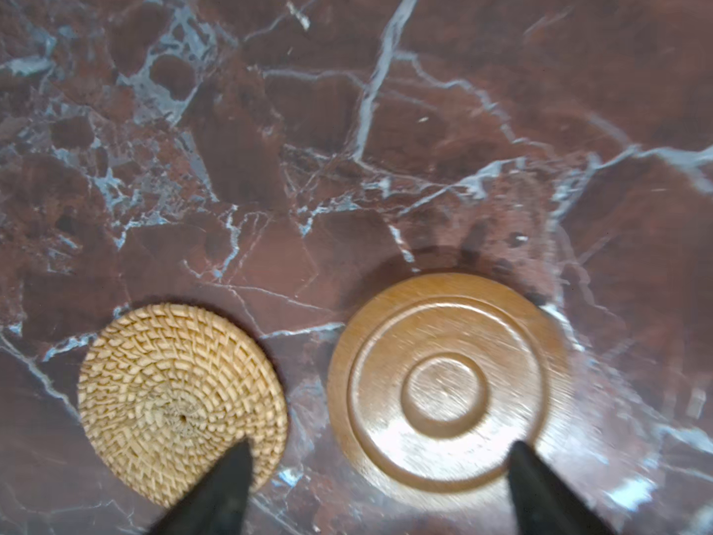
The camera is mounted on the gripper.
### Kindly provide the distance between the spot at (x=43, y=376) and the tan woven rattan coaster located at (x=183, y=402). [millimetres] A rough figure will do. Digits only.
79

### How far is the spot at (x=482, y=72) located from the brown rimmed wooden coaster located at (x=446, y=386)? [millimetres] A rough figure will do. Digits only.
128

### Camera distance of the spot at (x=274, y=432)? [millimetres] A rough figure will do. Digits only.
168

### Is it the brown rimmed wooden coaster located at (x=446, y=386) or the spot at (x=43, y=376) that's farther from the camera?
spot at (x=43, y=376)

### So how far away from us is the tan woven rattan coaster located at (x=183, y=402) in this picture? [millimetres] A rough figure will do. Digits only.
171

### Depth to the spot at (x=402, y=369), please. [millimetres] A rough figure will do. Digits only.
151

